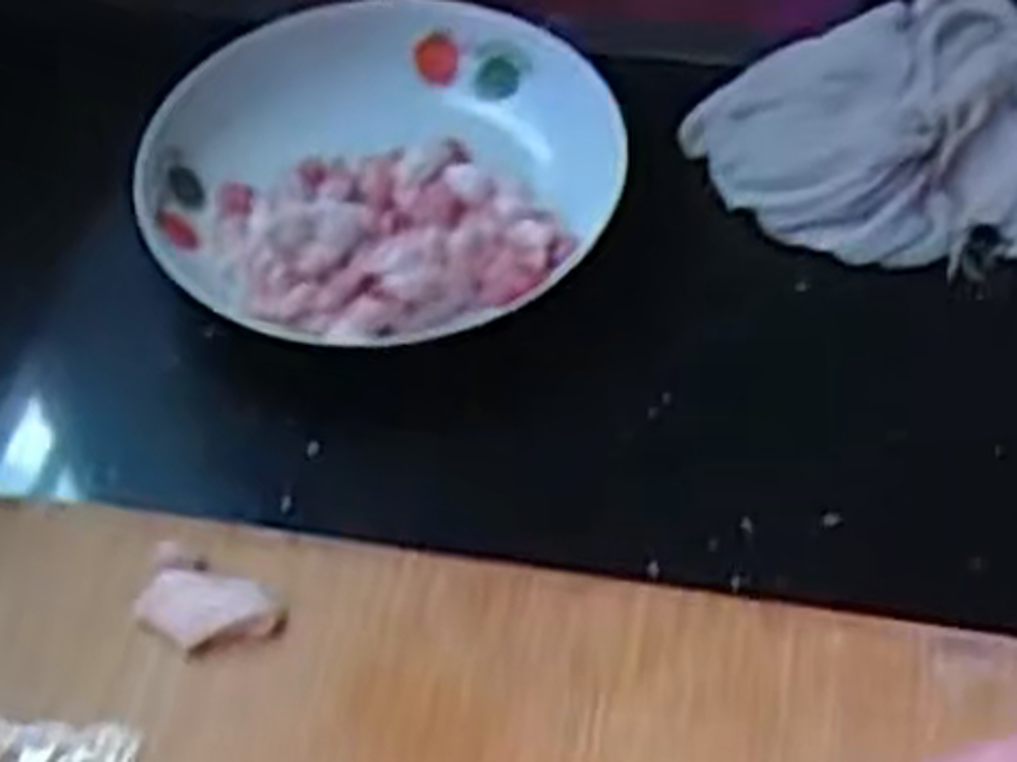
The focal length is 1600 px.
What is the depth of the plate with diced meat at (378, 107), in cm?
57.8
